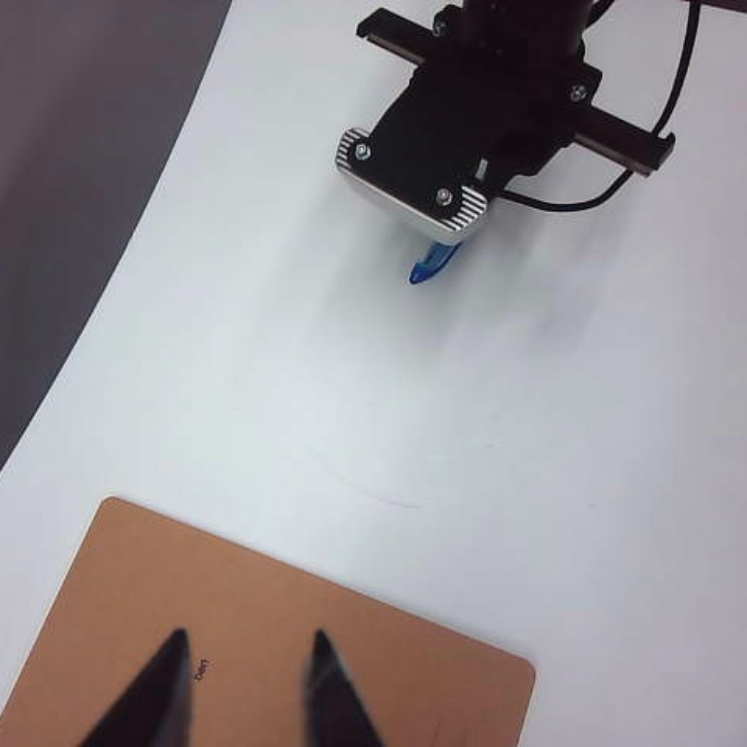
Work out how far the brown cover seen at <150, 575> is from the camera's viewpoint.

~395 millimeters

sideways move needed to align with the brown cover seen at <150, 575>?

left by 86 millimeters

